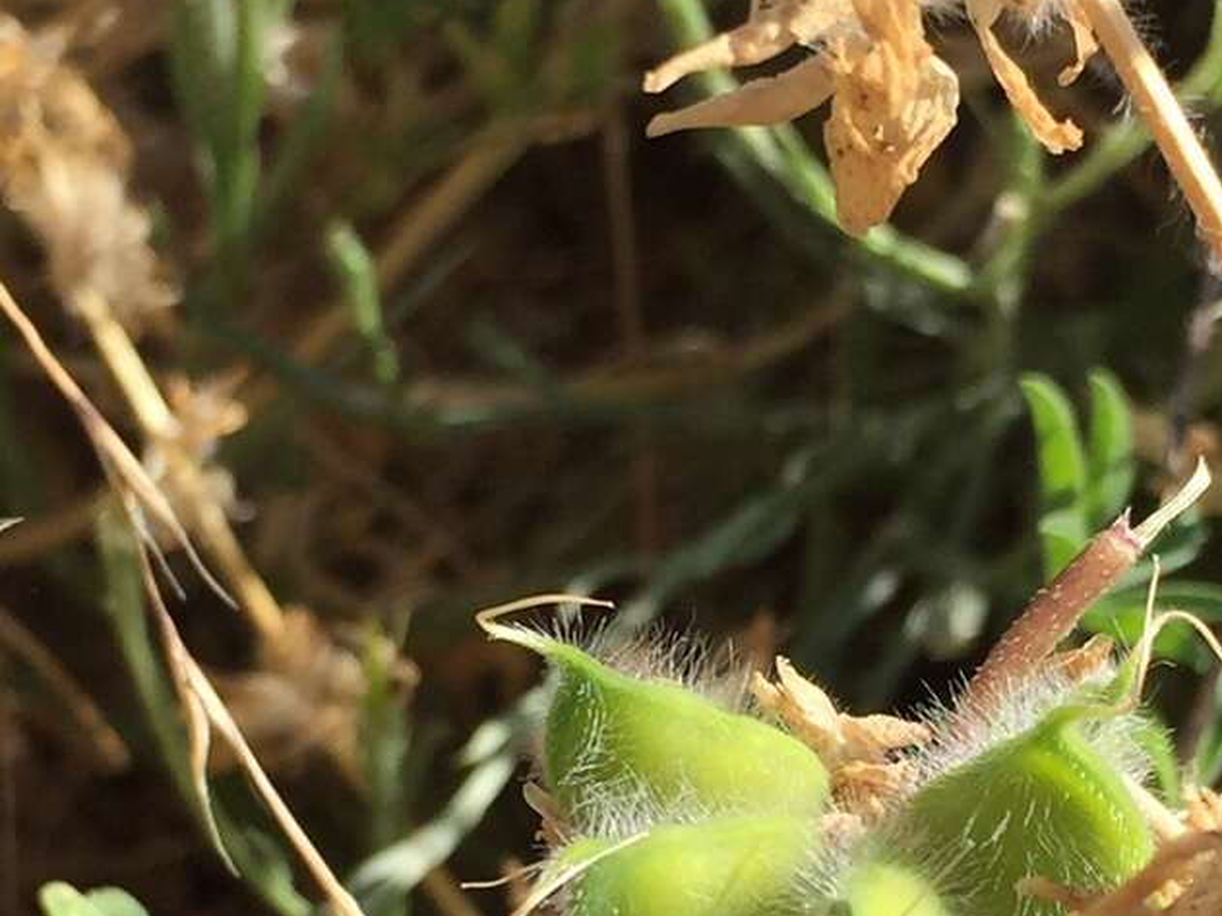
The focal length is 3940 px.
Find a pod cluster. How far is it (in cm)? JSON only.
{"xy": [812, 876], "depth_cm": 16.1}
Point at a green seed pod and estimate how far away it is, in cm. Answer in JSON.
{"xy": [661, 744], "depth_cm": 16.4}
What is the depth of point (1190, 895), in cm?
15.4
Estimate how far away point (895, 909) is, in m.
0.156
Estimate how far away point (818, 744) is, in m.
0.169
